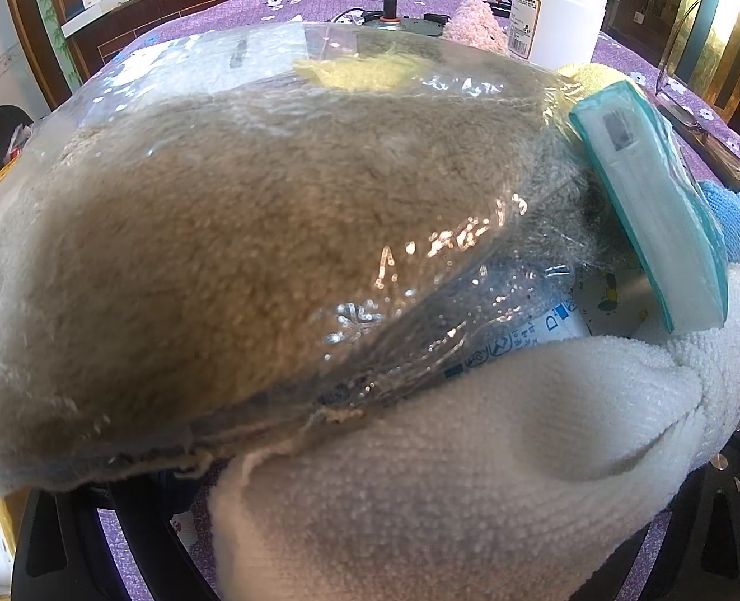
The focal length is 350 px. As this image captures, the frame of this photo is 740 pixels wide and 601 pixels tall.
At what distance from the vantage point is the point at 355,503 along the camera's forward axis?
4.7cm

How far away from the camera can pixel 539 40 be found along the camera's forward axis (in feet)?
0.656

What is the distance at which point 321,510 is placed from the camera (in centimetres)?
4.6

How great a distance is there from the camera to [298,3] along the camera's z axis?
11.77 inches
